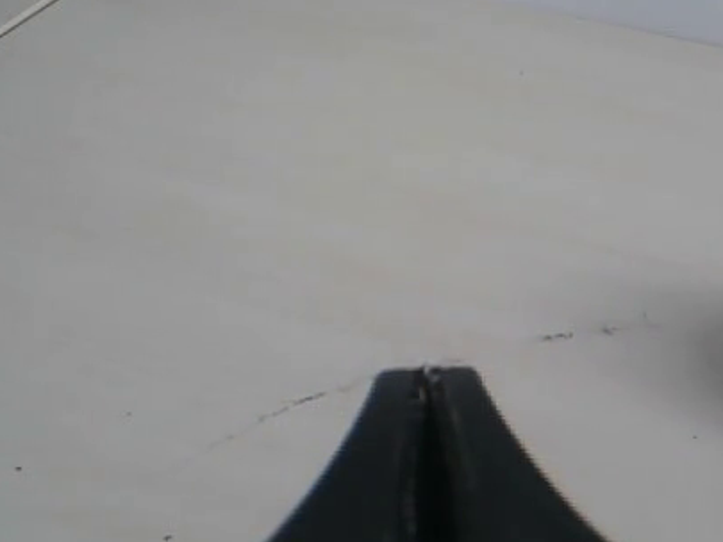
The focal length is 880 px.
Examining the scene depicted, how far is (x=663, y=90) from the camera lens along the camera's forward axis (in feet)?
1.84

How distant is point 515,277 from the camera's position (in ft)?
1.33

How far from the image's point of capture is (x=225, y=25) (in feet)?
1.88

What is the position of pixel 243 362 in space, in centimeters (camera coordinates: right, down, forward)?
(-4.6, 3.6, 35.2)

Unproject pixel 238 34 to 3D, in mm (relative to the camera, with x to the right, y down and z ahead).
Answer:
(-80, -153, 565)

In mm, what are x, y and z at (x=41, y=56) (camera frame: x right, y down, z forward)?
(-186, -126, 519)

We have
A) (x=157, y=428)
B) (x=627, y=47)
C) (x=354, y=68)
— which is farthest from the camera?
(x=627, y=47)

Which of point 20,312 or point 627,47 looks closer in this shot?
point 20,312

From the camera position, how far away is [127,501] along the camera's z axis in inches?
11.89

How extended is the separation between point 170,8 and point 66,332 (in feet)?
1.00

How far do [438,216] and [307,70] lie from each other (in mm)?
157

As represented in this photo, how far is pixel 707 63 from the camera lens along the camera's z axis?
0.60 metres

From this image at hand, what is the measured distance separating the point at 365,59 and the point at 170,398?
11.62 inches

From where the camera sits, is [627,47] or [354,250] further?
[627,47]

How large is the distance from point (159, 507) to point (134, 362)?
6.5cm

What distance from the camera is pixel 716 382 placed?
36.6 cm

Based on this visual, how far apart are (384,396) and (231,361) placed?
251 mm

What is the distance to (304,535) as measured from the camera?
0.261 feet

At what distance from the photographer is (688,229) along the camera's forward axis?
0.45 m

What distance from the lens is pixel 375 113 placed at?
1.659ft

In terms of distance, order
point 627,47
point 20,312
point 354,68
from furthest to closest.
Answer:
point 627,47 → point 354,68 → point 20,312

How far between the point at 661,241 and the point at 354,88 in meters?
0.20
